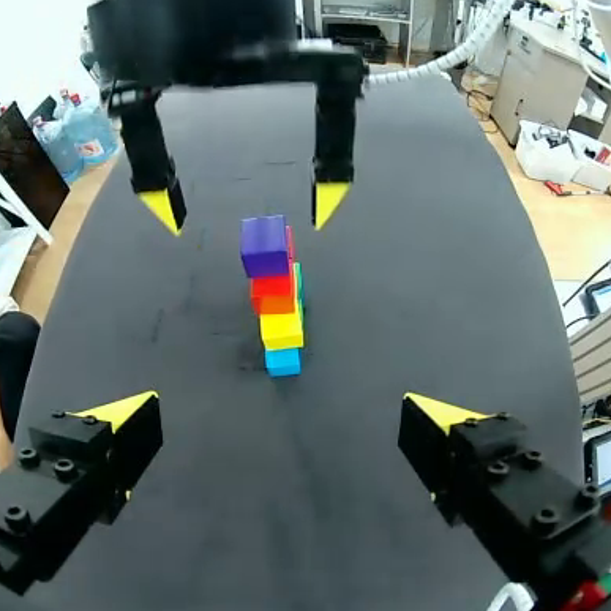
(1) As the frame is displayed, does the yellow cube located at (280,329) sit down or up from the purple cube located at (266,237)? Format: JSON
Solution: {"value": "down"}
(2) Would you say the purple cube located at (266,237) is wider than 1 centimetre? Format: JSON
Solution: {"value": true}
